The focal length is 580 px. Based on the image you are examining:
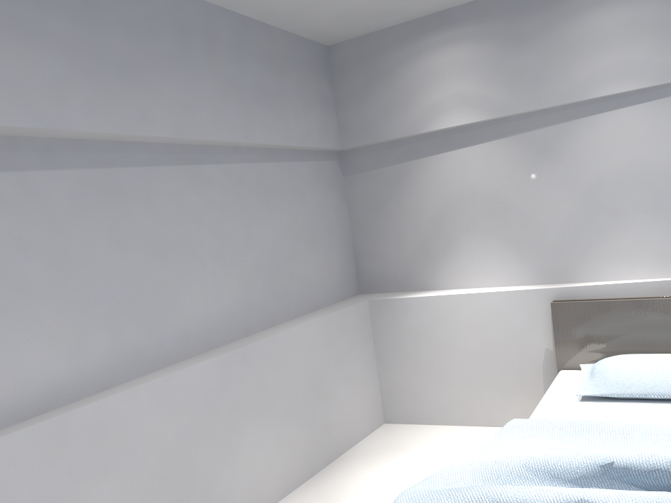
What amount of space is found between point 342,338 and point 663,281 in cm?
194

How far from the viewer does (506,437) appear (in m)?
2.52

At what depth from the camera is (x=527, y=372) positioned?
12.2ft

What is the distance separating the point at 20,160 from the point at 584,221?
306 centimetres

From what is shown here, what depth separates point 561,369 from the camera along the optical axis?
3.51 metres

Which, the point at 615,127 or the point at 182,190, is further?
the point at 615,127

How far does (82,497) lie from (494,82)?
10.4 feet

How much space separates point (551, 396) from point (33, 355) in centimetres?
247

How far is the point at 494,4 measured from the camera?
11.9 ft

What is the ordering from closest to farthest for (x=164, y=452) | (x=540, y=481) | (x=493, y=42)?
(x=540, y=481) → (x=164, y=452) → (x=493, y=42)

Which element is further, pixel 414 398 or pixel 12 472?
pixel 414 398

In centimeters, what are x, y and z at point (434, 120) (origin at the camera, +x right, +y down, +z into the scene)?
(67, -88, 389)

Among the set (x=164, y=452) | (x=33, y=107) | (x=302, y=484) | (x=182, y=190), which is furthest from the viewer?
(x=302, y=484)

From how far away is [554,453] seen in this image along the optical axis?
2.10 m

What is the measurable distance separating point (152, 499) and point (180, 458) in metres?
0.21

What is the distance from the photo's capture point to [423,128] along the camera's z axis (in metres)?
3.94

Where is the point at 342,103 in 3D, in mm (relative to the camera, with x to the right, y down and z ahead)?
(50, -1078, 4219)

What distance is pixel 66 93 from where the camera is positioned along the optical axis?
233 cm

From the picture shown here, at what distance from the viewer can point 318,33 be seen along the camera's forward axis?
12.8 feet

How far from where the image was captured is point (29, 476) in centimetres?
213

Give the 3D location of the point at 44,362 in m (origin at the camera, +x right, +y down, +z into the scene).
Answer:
(-1.16, 0.44, 2.31)

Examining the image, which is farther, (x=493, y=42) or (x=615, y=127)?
(x=493, y=42)

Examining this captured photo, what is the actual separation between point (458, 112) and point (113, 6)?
218 centimetres
